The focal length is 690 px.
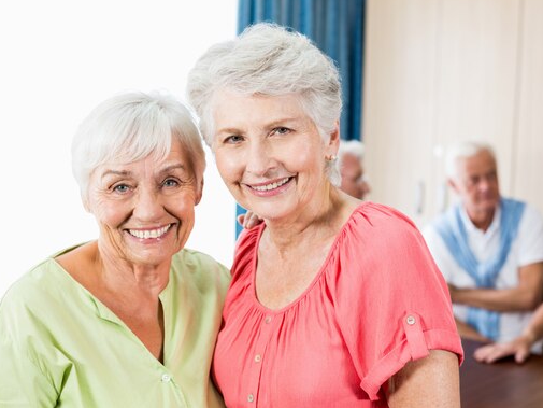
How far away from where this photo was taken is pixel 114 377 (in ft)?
4.13

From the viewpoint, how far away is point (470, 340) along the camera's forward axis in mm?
2295

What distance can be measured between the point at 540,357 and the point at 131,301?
4.47 ft

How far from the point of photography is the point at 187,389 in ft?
4.43

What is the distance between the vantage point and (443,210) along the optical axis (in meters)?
4.08

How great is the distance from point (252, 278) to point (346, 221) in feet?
0.89

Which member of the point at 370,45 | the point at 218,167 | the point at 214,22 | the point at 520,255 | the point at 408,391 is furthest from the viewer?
the point at 370,45

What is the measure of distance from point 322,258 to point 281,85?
345mm

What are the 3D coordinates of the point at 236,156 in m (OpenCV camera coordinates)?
(-0.07, -0.09, 1.32)

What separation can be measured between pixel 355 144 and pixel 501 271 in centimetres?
94

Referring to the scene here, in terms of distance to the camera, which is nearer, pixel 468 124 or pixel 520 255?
pixel 520 255

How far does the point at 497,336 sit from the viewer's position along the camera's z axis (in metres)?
2.82

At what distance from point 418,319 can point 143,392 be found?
53cm

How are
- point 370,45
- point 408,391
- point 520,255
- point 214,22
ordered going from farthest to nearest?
point 370,45 > point 214,22 > point 520,255 > point 408,391

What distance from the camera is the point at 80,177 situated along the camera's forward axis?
132cm

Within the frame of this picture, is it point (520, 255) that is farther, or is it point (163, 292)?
point (520, 255)

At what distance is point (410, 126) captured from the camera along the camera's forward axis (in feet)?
14.0

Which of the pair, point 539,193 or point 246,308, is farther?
point 539,193

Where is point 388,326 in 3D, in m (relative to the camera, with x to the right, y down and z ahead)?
(0.20, 0.21, 1.16)

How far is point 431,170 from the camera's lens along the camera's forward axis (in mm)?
4158

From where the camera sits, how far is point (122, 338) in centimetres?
130

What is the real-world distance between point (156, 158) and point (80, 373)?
406 millimetres

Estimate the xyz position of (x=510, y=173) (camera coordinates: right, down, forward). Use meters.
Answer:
(1.34, -0.17, 3.82)
